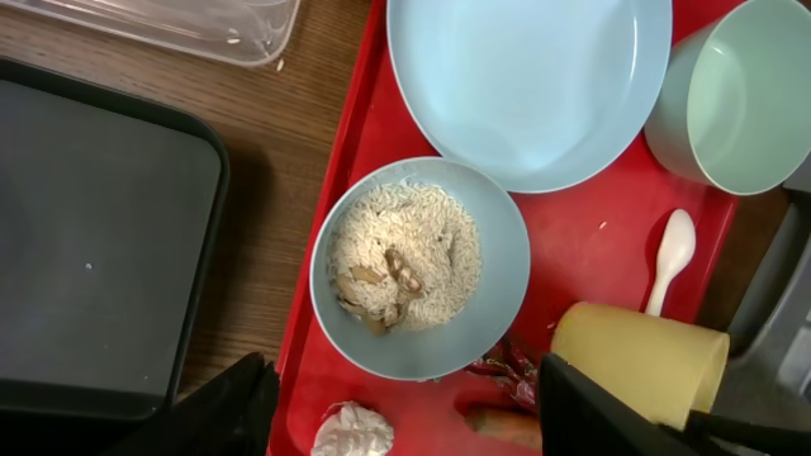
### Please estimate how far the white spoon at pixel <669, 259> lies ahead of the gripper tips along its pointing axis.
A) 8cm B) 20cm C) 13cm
B

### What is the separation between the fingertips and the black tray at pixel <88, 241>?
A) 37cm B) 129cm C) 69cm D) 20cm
D

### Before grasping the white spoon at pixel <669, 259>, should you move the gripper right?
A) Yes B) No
A

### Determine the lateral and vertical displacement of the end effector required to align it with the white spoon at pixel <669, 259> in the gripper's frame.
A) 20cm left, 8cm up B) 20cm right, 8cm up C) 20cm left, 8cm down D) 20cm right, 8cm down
D

